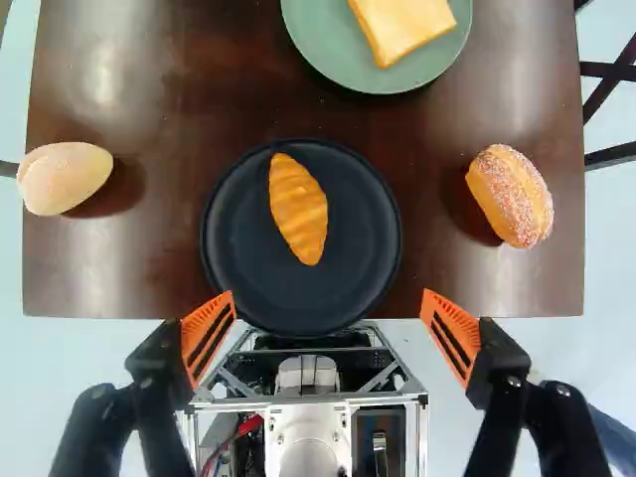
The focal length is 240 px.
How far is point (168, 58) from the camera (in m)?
0.31
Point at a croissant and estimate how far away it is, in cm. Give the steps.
Position in the image: (297, 209)
Edges: (295, 161), (302, 262)
Span in the image = sqrt((302 - 295)^2 + (262 - 161)^2) = 101 px
Real span ≈ 12.6 cm
Distance from the camera = focal length * real span / span in the image = 240 * 12.6 / 101 = 29.9 cm
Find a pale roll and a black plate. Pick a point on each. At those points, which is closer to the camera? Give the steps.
Pale roll: at (65, 177), depth ≈ 26.2 cm
Black plate: at (364, 249), depth ≈ 32.2 cm
Depths: 26.2 < 32.2
Closer to the camera: pale roll
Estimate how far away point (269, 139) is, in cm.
32.0
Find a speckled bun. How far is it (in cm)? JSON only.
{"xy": [512, 195], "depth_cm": 27.6}
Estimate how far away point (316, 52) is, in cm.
31.3
